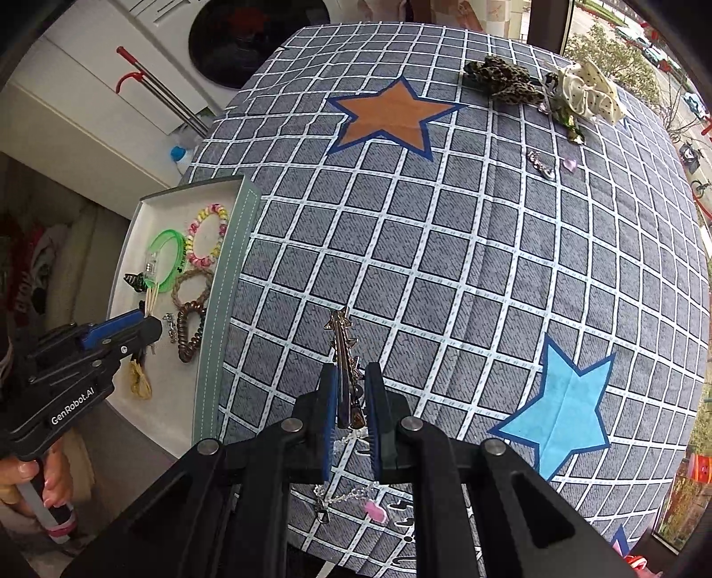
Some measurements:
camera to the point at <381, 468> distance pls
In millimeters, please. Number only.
63
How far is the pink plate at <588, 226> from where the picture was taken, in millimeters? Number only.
Not in frame
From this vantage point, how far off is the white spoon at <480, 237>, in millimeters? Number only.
White spoon not found
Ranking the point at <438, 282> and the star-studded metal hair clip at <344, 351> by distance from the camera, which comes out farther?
point at <438, 282>
